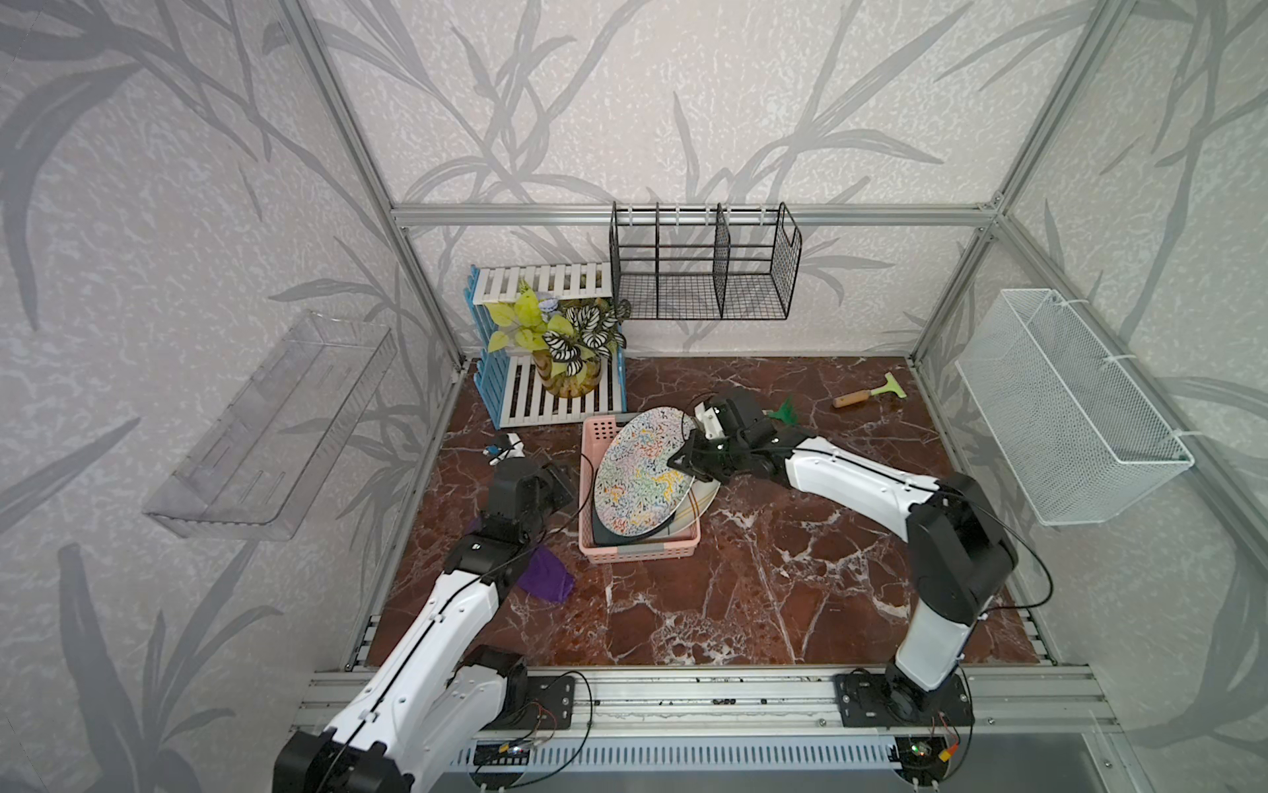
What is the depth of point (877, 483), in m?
0.54
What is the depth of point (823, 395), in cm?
115.9
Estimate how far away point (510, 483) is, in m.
0.60
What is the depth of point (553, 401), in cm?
112.1
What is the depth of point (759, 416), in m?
0.71
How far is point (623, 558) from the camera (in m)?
0.88
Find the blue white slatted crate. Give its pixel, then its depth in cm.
(509, 392), 113.8 cm
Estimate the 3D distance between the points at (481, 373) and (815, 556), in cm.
74.9
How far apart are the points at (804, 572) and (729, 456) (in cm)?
30.7
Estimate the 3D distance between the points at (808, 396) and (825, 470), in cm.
58.1
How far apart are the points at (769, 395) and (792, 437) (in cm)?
49.9
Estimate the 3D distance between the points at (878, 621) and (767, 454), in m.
0.42
